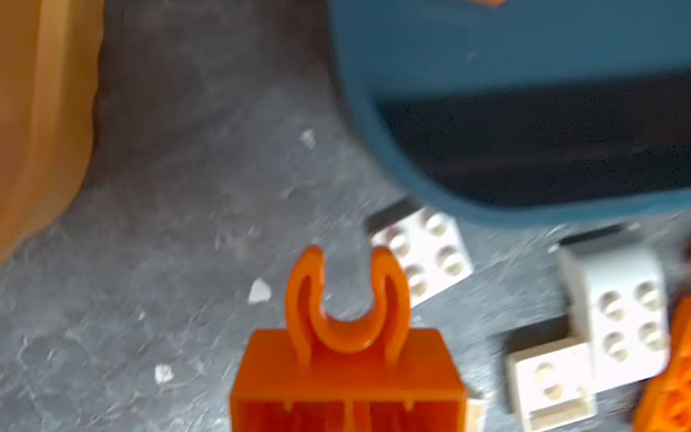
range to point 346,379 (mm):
63
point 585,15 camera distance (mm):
206
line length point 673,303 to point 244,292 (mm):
192
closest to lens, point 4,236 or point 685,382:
point 4,236
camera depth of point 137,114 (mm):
184
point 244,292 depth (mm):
193
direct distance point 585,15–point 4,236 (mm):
212
